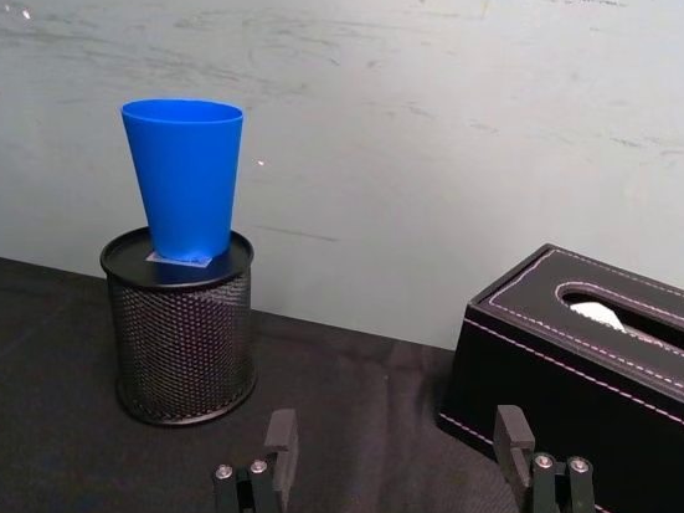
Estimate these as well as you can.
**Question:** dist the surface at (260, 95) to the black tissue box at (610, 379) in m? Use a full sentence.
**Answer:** The straight-line distance between the surface at (260, 95) and the black tissue box at (610, 379) is 0.509 meters.

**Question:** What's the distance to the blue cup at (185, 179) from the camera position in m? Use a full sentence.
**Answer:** In this image, the depth of the blue cup at (185, 179) is roughly 0.256 meters.

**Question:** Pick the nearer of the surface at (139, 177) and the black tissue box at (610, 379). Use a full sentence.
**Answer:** When the surface at (139, 177) and the black tissue box at (610, 379) are compared by distance to the camera, the closer is the black tissue box at (610, 379).

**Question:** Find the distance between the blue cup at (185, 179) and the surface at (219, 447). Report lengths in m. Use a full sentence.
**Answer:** The distance from the blue cup at (185, 179) to the surface at (219, 447) is 0.153 meters.

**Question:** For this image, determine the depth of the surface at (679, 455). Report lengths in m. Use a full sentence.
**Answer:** The estimated depth of the surface at (679, 455) from the camera is 0.214 meters.

